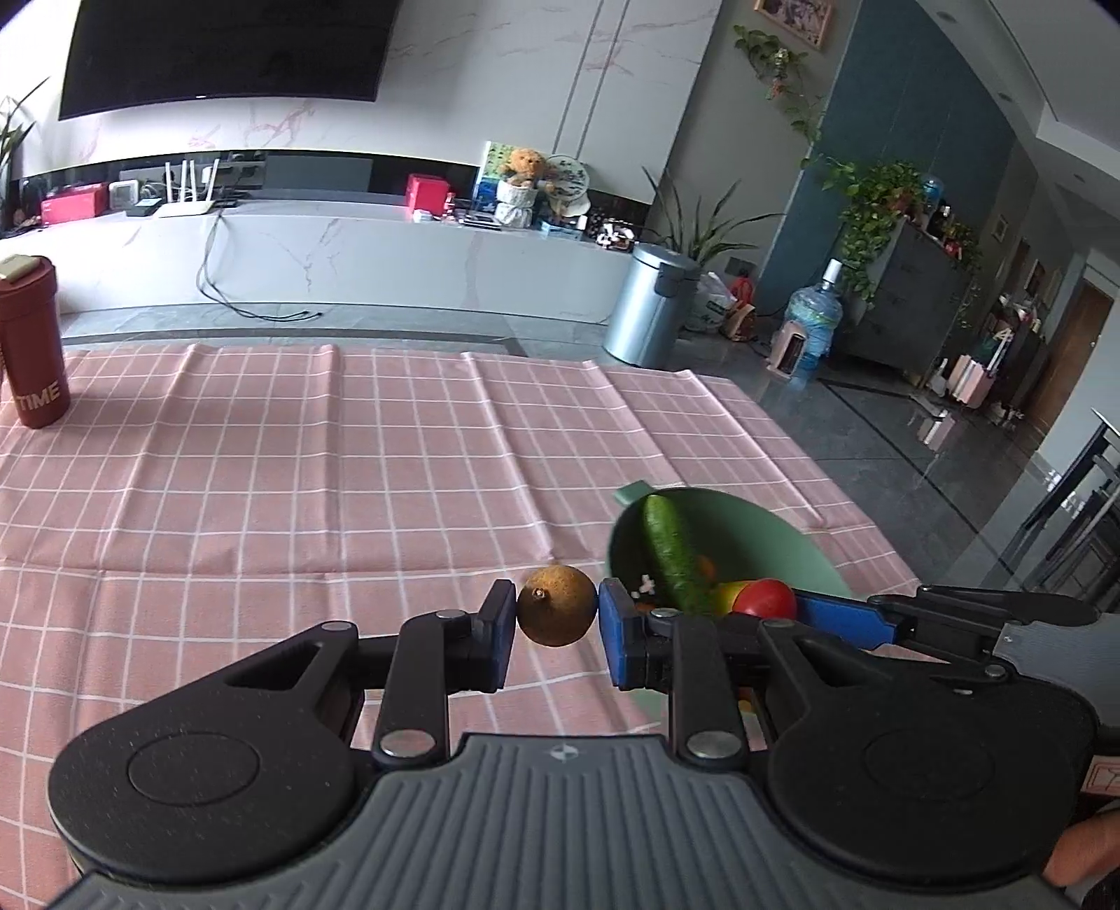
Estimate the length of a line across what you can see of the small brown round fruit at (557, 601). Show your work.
True span ≈ 2.4 cm
Edges: (544, 644), (569, 567)
Span in pixels = √((569 - 544)² + (644 - 567)²) = 81 px
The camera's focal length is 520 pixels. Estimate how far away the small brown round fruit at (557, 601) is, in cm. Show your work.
Distance from the camera = focal length · true span / span in pixels = 520 · 2.4 / 81 = 15.4 cm
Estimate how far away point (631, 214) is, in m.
2.039
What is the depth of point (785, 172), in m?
2.114
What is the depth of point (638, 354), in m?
1.792
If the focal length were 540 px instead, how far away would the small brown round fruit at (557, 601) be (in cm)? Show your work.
Distance from the camera = focal length · true span / span in pixels = 540 · 2.4 / 81 = 16.0 cm
